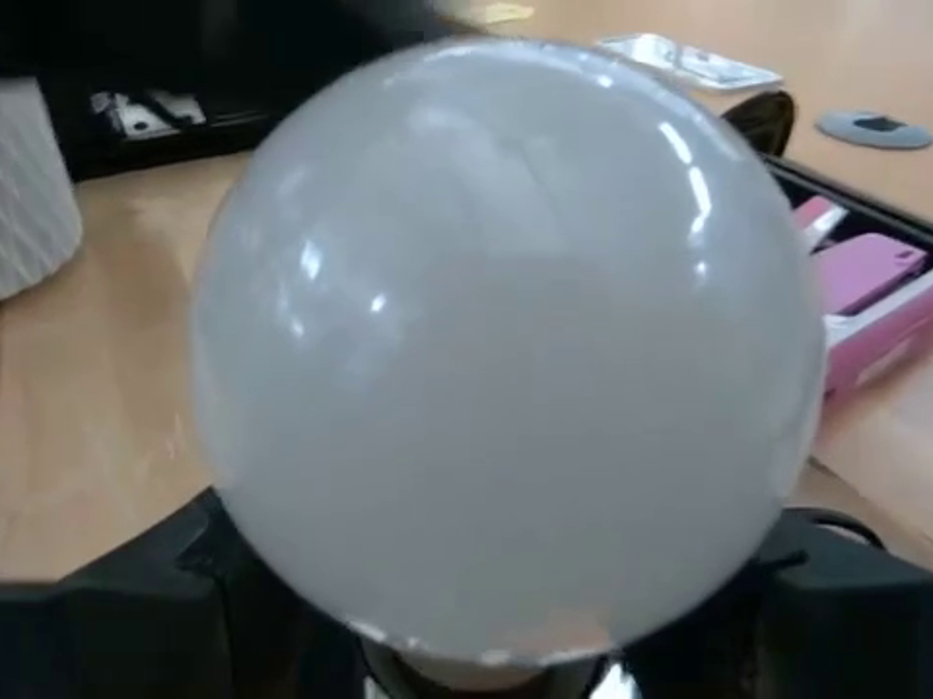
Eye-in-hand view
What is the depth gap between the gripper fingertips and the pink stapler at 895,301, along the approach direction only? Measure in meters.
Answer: 0.125 metres
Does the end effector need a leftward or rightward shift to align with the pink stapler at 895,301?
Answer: Right
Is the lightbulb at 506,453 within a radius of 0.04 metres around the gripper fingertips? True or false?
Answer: False
